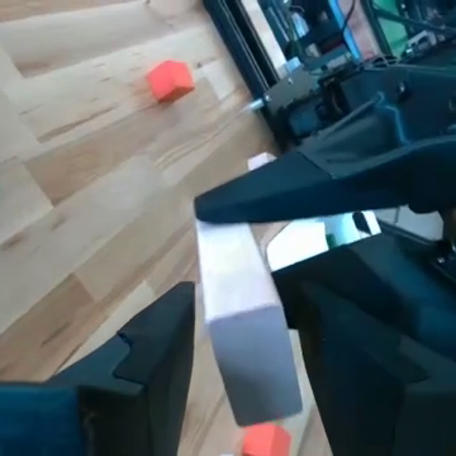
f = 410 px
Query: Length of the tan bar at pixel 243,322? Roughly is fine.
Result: It comes to about 5 centimetres.
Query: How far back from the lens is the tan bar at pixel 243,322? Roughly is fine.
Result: Roughly 8 centimetres from the viewpoint.
